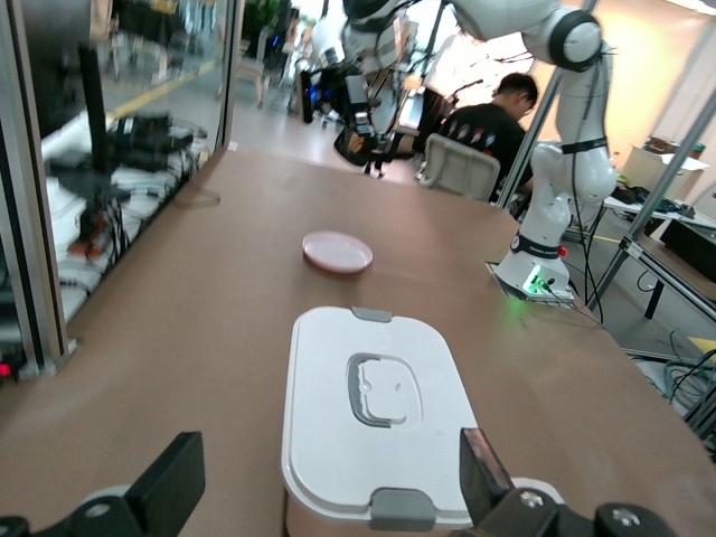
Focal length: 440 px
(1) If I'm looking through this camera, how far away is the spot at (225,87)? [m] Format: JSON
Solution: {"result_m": 1.525}
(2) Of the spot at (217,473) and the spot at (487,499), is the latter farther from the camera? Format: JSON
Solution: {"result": false}
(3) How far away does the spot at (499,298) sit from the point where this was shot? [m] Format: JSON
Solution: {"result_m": 1.160}
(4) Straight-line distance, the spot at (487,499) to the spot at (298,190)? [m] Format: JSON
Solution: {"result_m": 1.425}
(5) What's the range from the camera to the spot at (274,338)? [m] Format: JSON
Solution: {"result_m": 0.811}
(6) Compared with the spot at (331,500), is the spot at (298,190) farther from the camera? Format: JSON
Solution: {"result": true}
